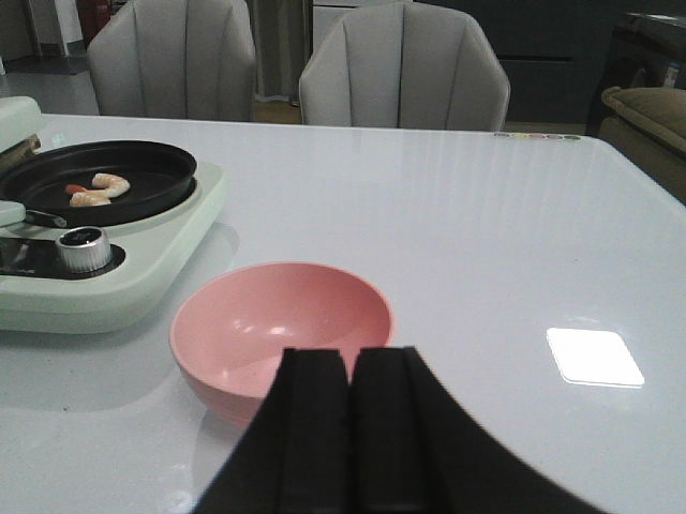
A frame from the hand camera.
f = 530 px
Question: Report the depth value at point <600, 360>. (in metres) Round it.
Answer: That's 0.39 metres.

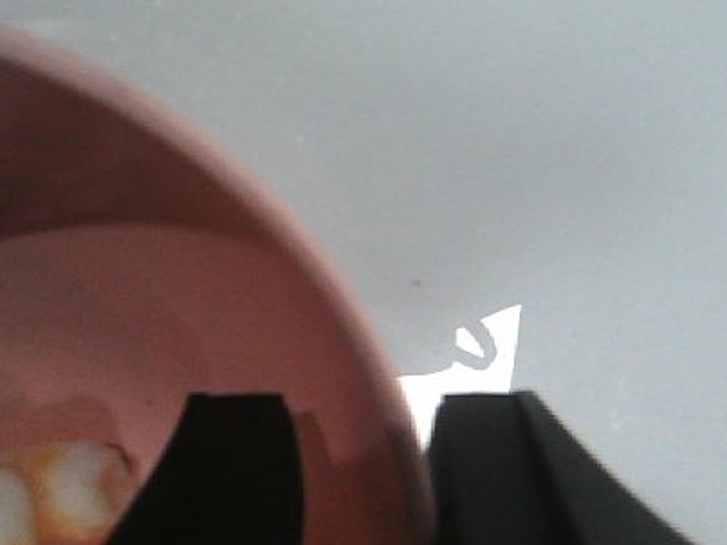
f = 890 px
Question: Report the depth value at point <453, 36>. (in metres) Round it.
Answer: That's 0.15 metres.

